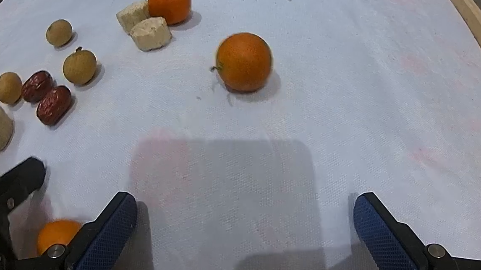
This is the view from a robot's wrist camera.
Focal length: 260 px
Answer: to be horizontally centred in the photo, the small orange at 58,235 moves right.
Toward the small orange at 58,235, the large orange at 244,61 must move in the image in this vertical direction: down.
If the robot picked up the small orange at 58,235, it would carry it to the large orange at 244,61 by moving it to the right in the frame.
